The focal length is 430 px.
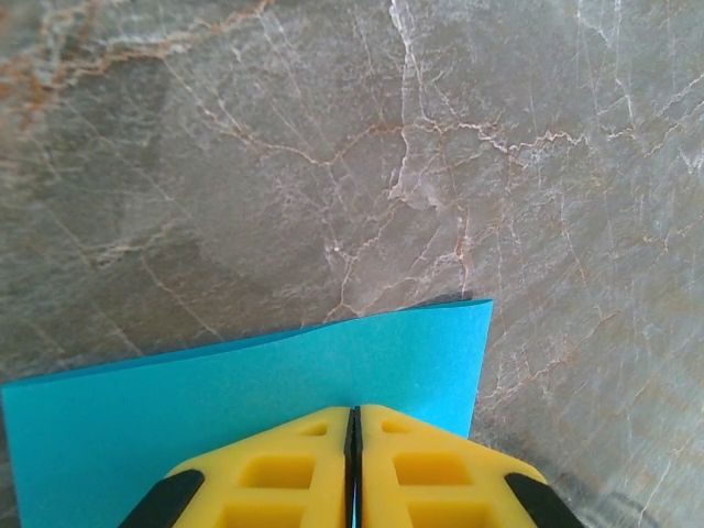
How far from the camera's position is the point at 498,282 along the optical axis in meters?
0.109

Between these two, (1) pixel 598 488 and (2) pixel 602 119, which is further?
(1) pixel 598 488

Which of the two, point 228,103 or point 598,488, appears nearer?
point 228,103

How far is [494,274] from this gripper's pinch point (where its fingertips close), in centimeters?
5.0

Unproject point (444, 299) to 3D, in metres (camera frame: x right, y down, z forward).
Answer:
(0.023, 0.008, 0.100)

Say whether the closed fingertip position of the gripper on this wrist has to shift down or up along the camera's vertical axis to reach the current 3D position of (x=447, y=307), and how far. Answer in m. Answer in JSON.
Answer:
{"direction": "up", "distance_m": 0.025}

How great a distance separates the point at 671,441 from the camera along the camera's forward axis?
0.227 meters

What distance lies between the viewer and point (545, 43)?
96 mm

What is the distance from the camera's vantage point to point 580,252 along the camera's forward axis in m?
0.127

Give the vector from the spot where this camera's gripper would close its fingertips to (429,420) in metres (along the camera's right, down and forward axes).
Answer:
(0.019, 0.003, 0.010)

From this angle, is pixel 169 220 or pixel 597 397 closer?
pixel 169 220

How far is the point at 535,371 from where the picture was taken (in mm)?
131

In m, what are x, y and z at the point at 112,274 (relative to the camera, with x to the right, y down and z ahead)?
(-0.033, 0.001, 0.061)

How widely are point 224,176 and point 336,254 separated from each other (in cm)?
2.5

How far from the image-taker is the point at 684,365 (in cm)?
20.7

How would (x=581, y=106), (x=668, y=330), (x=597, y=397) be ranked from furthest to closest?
(x=668, y=330) > (x=597, y=397) > (x=581, y=106)

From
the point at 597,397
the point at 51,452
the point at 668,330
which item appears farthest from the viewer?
the point at 668,330

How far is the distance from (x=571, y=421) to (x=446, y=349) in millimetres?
87

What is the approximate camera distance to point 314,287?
8.0 cm

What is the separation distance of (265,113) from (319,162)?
1.2 centimetres

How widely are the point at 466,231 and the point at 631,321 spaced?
10.5cm

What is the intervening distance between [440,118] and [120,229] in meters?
0.061

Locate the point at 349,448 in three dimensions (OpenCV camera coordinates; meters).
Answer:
(0.000, 0.031, 0.073)

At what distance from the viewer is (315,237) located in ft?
0.253

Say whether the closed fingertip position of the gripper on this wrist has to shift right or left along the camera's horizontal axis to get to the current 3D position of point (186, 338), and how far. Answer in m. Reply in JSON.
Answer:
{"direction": "left", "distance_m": 0.027}

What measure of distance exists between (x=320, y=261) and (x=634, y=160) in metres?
0.110

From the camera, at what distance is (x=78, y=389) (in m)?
0.060
